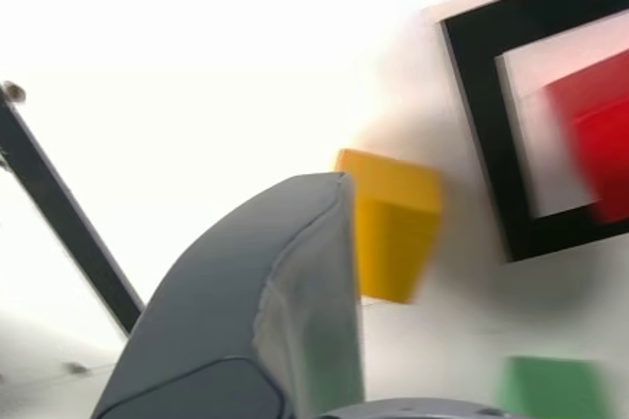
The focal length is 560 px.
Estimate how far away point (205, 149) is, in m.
0.230
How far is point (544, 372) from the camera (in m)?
0.262
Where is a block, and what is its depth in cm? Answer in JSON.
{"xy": [399, 193], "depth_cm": 19.9}
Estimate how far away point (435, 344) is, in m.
0.270
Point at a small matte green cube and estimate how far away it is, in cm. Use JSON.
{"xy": [543, 388], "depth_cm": 25.5}
